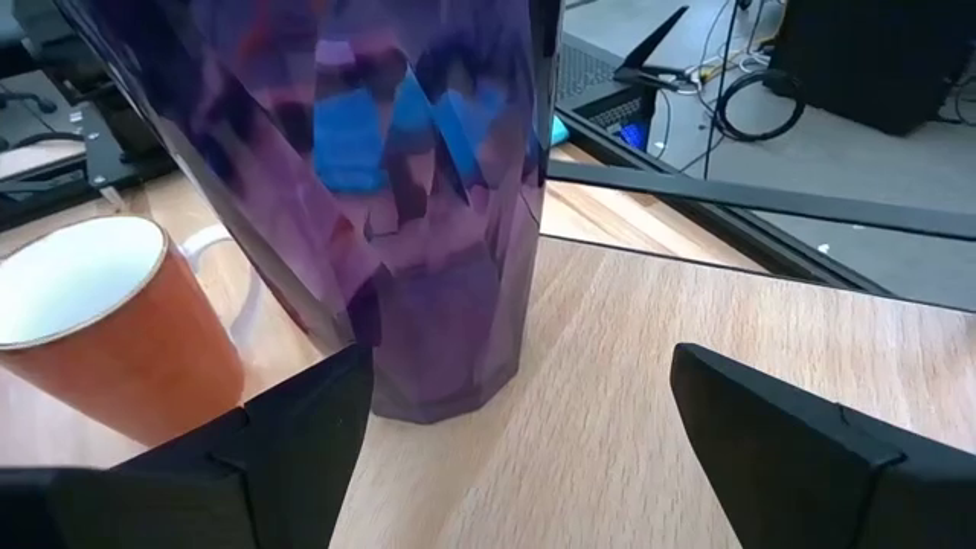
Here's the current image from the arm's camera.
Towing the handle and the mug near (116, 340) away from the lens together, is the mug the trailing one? yes
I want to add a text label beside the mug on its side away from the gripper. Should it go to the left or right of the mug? left
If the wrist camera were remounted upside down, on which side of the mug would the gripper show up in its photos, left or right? left
